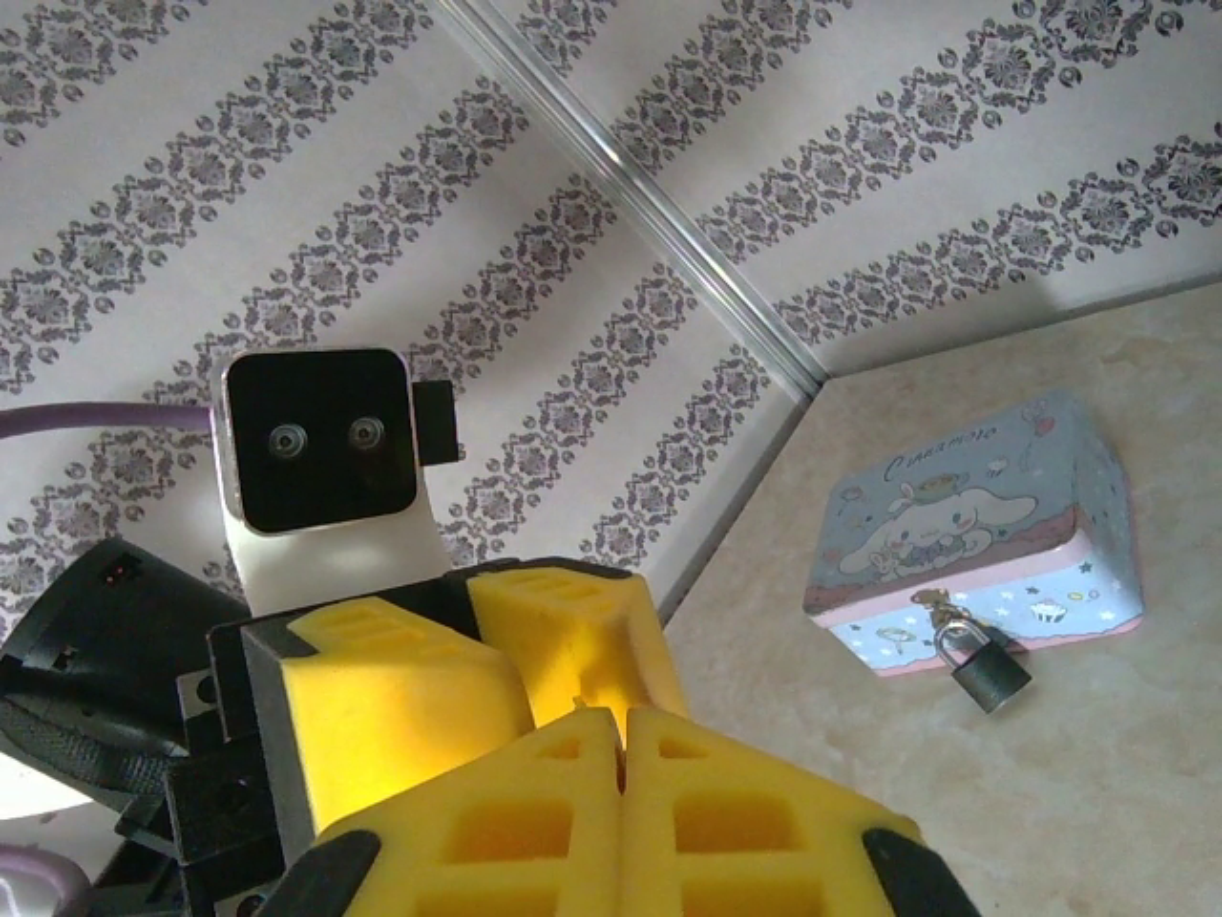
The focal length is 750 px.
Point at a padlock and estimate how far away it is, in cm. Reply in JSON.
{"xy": [990, 677], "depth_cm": 41.4}
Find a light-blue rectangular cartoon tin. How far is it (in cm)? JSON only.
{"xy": [1007, 514], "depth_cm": 41.0}
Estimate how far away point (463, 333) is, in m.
0.767
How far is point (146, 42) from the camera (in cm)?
65.7
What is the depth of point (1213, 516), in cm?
40.1
